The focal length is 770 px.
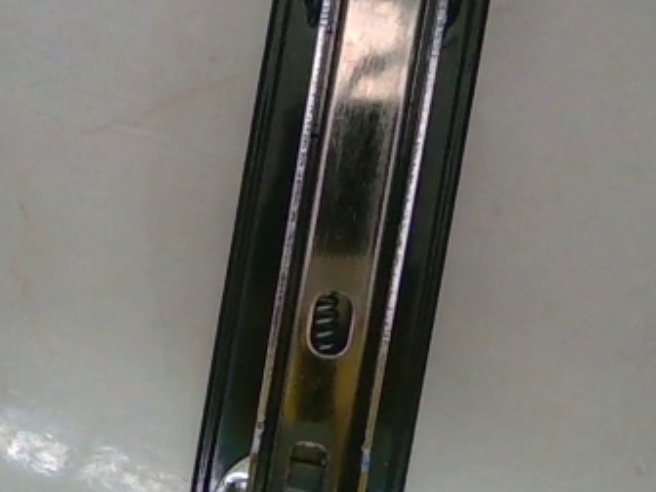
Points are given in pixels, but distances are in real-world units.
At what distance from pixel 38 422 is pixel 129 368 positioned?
0.021 m

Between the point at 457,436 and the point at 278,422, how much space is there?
0.043 meters

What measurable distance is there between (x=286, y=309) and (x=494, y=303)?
4.4 centimetres

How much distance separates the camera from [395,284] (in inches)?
4.05

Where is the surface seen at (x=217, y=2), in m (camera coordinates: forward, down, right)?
(0.128, -0.040, -0.018)

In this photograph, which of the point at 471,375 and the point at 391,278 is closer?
the point at 391,278

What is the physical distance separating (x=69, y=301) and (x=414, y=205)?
0.220 ft

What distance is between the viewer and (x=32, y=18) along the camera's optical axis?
0.423 ft

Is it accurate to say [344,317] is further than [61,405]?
No

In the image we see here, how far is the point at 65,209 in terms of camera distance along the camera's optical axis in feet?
0.435

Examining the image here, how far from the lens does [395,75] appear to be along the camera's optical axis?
100 mm

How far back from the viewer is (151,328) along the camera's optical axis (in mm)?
135

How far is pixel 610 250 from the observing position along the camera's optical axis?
0.130m

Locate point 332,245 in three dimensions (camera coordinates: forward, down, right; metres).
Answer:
(0.103, 0.000, 0.001)

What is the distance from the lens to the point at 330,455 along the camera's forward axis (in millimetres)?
104

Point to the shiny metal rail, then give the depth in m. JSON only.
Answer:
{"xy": [350, 248], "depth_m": 0.103}

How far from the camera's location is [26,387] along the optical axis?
0.137 m
